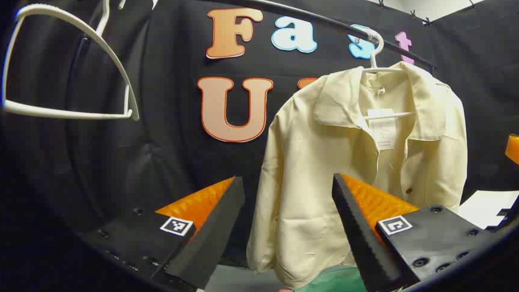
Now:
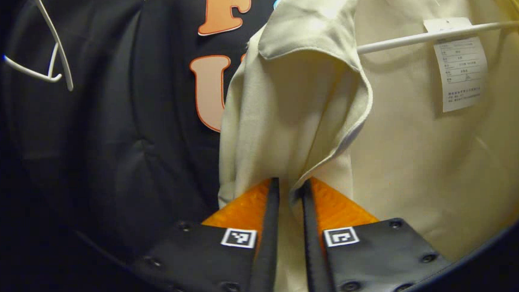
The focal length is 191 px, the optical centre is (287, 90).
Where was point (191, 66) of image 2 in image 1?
[199, 84]
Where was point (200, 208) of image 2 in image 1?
hidden
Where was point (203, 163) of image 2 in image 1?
[203, 164]
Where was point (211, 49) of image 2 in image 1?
[217, 71]
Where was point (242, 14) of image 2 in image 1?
[245, 42]
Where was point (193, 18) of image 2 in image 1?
[199, 38]
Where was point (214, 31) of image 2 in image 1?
[221, 55]
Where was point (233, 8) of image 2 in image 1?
[237, 35]
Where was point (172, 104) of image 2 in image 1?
[178, 114]
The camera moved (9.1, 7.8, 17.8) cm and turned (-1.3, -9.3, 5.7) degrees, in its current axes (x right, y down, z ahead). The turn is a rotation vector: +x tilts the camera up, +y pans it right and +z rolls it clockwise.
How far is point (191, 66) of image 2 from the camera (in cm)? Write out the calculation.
Same point in image 1: (199, 84)
Lens distortion: too large to triangulate
Depth by eye: about 61.6 cm
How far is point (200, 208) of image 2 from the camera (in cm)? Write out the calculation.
Same point in image 1: hidden, so can't triangulate
Depth by eye: about 54.0 cm
